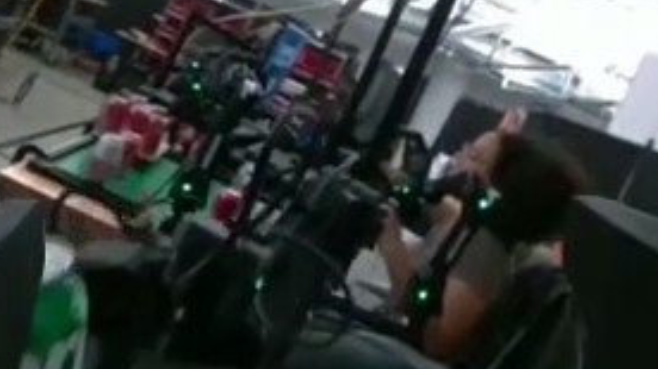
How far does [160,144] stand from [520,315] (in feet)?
3.57

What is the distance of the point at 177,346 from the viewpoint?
469mm

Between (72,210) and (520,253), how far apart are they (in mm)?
1069

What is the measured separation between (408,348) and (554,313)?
0.36m

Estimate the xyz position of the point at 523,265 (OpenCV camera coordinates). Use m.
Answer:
(0.460, 0.189, 1.956)

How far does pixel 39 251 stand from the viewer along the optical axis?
0.341ft

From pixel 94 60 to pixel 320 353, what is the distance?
4.24 meters

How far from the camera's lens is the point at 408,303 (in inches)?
78.06

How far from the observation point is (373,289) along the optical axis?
2146 mm

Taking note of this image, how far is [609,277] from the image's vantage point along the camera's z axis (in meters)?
0.10

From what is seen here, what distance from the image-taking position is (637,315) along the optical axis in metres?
0.10

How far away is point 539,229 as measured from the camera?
6.386 ft

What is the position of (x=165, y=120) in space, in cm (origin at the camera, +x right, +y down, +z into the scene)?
(-48.0, -18.9, 222.1)

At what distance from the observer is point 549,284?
6.424ft

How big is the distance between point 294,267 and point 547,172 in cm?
141.7

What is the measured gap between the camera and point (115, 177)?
2.01 m

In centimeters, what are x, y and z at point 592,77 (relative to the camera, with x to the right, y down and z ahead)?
(179.8, -75.3, 550.2)

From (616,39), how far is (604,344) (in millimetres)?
5779
